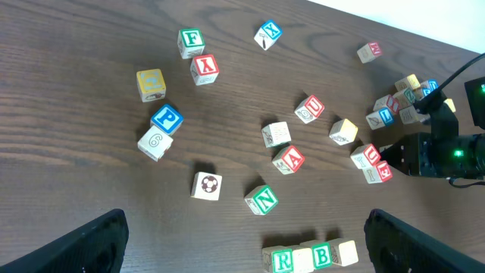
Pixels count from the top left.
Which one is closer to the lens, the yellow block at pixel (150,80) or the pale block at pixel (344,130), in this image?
the yellow block
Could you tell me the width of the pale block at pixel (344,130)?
41 mm
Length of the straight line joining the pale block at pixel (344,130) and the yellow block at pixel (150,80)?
306 mm
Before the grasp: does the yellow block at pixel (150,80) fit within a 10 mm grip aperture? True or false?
false
